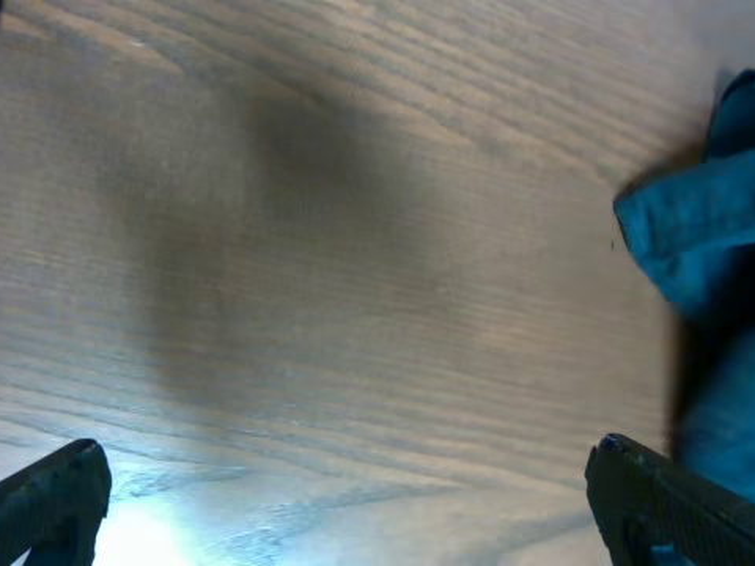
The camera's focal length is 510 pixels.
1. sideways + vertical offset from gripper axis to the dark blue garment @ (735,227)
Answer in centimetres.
21.7 cm to the right; 2.4 cm down
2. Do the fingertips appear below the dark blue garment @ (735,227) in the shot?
yes
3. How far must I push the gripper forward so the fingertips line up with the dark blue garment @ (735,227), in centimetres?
19.9 cm
